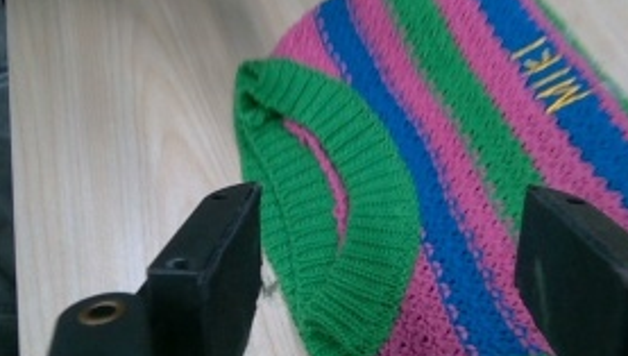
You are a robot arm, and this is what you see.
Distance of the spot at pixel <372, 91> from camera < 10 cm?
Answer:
no
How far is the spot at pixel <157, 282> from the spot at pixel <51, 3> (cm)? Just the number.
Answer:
26.8
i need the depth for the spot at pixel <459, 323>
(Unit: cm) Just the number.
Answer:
13.7
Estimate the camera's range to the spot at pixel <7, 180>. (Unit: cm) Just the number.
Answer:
34.6
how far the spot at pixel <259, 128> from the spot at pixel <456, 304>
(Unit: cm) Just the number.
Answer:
10.2
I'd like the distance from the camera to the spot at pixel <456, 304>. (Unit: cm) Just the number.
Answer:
14.0
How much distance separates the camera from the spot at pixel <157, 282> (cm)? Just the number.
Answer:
7.0
